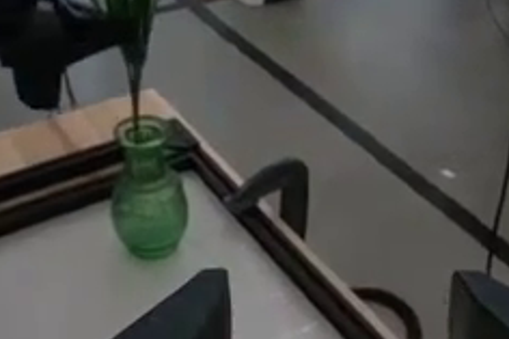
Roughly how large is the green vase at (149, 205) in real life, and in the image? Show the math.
True size ~ 13.5 cm
Endpoints: (149, 117), (149, 258)
Size in pixels = 258 - 117 = 141 px
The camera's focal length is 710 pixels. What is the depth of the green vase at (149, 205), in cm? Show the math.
Depth = focal length * true size / size in pixels = 710 * 13.5 / 141 = 68.0 cm
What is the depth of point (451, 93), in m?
2.564
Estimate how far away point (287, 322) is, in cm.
62.5
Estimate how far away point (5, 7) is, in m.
0.483
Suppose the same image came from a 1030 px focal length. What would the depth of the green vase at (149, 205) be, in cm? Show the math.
Depth = focal length * true size / size in pixels = 1030 * 13.5 / 141 = 98.6 cm
